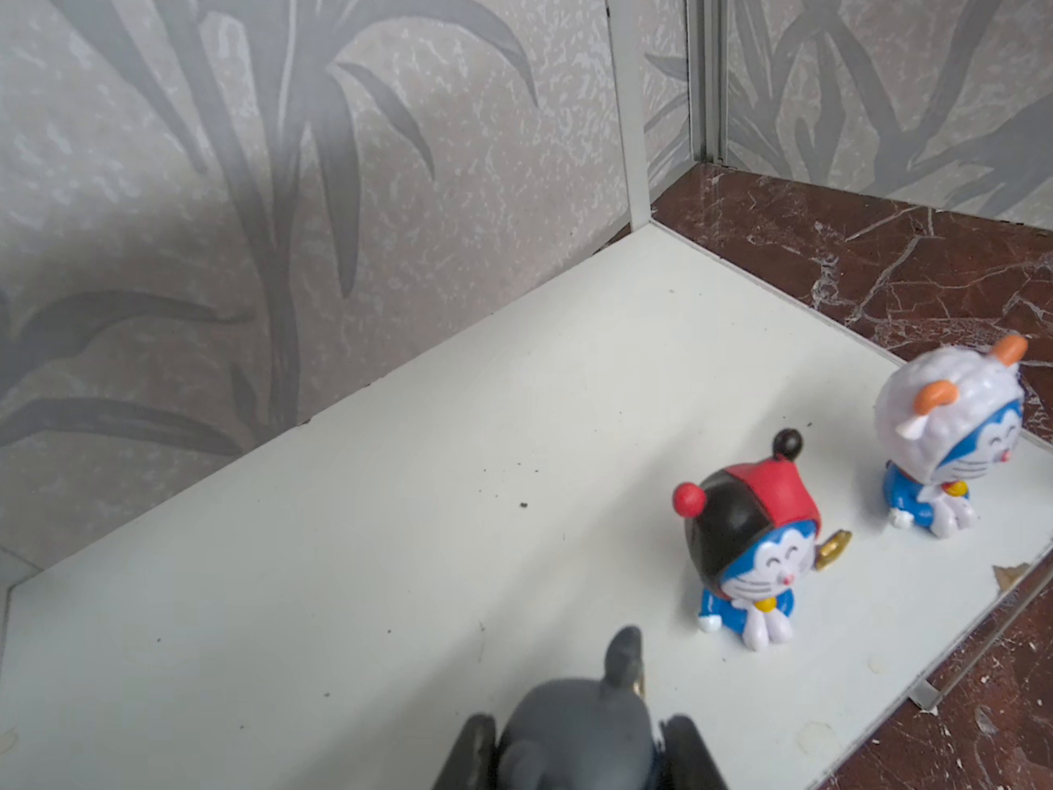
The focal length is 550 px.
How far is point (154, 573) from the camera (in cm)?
19.0
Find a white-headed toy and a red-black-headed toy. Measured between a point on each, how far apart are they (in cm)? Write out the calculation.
White-headed toy: at (952, 402), depth ~ 12.3 cm
Red-black-headed toy: at (758, 556), depth ~ 11.4 cm
Offset in the image plane ~ 5.6 cm
Depth offset = 12.3 - 11.4 = 0.9 cm
Distance = sqrt(offset in the image plane**2 + depth offset**2) = sqrt(5.6**2 + 0.9**2) = 5.7 cm
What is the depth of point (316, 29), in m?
0.349
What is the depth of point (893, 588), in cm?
14.0
